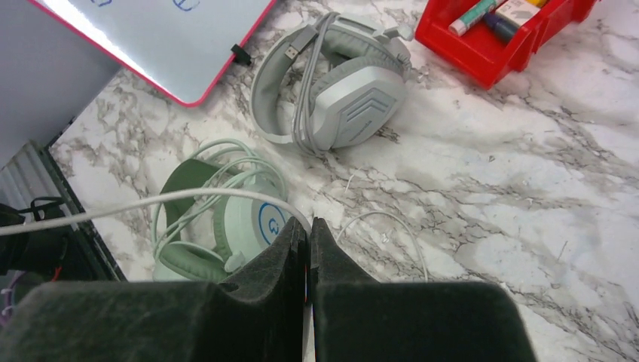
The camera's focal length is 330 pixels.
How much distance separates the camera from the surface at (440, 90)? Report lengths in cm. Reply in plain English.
Measured from the camera, the surface at (440, 90) is 40.4 cm away.
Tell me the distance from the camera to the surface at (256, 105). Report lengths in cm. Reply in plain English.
Measured from the camera, the surface at (256, 105) is 43.8 cm away.
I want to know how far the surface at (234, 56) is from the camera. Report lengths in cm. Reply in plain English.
Relative to the camera, the surface at (234, 56) sits at a depth of 51.1 cm.
